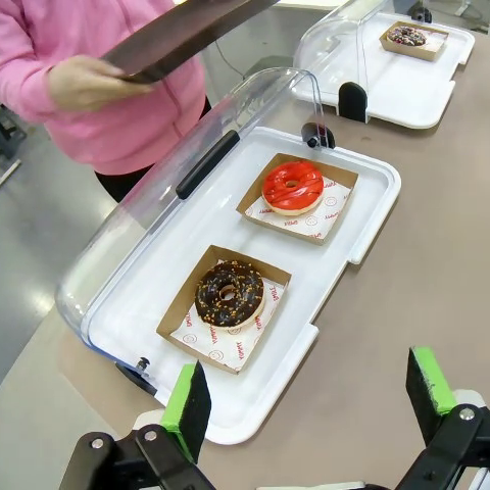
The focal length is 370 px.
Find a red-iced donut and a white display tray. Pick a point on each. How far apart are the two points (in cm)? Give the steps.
Red-iced donut: pixel (293, 188), depth ≈ 53.1 cm
White display tray: pixel (124, 316), depth ≈ 49.6 cm
Difference in the image plane ≈ 31.2 cm
Depth difference = 53.1 - 49.6 = 3.5 cm
Straight-line distance = sqrt(difference in the image plane^2 + depth difference^2) = sqrt(31.2^2 + 3.5^2) = 31.4 cm
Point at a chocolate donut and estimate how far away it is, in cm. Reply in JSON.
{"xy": [230, 298], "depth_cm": 45.6}
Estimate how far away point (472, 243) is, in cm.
48.8
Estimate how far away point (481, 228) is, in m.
0.50
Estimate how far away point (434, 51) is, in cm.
70.5
